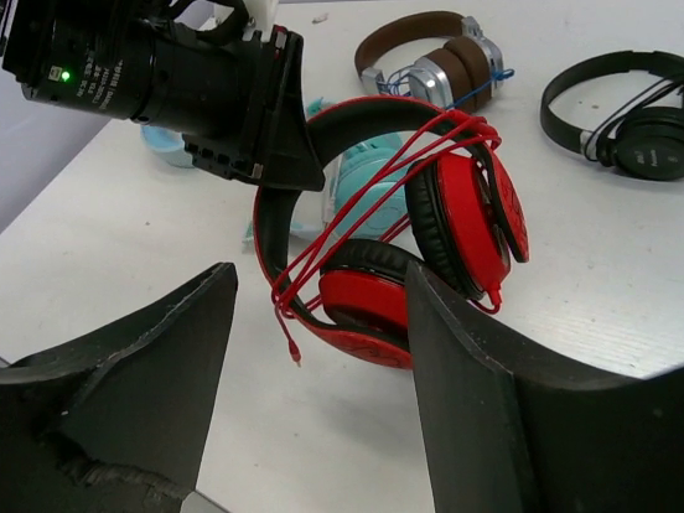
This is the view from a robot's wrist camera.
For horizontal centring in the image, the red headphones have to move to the left.
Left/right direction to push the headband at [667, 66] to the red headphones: left.
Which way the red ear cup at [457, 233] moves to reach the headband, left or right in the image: right.
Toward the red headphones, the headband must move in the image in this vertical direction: down.
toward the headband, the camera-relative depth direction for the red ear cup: farther
